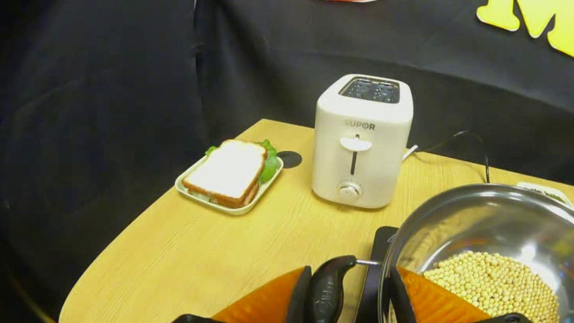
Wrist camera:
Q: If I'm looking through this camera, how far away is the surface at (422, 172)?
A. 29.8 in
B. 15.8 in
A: B
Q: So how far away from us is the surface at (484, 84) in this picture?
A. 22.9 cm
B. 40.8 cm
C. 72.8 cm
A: B
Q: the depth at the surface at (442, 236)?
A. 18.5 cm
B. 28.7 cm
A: A
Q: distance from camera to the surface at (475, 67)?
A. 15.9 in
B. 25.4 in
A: A
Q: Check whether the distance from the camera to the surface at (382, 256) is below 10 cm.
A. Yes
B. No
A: B
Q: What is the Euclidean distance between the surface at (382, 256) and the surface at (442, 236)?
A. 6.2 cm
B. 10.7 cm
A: A
